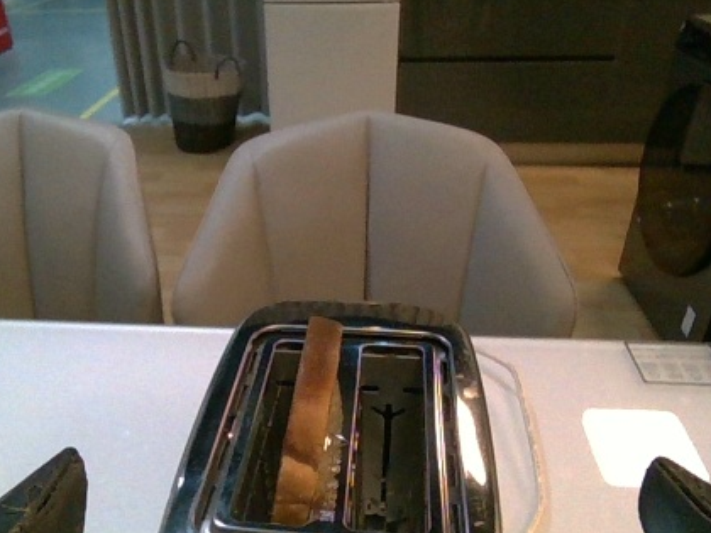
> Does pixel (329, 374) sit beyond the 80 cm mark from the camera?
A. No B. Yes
A
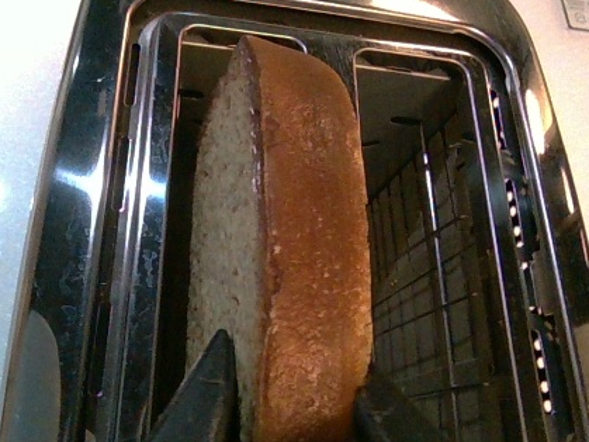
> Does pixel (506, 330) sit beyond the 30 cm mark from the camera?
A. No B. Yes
A
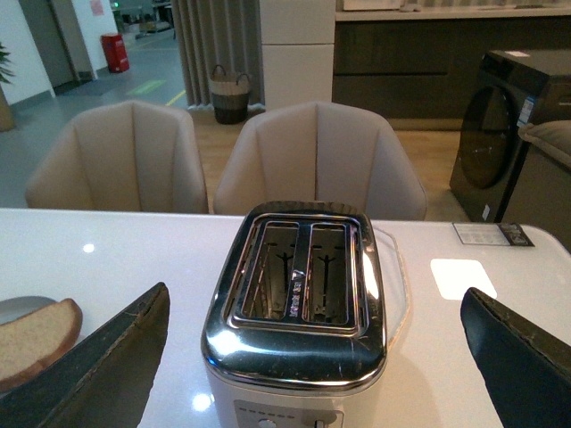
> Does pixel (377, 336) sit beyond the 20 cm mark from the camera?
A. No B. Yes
B
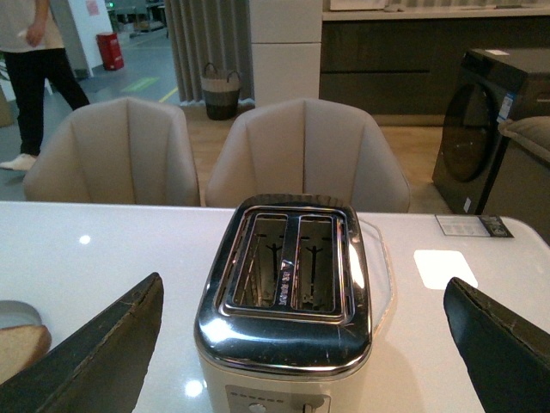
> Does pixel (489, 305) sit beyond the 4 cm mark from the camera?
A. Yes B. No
A
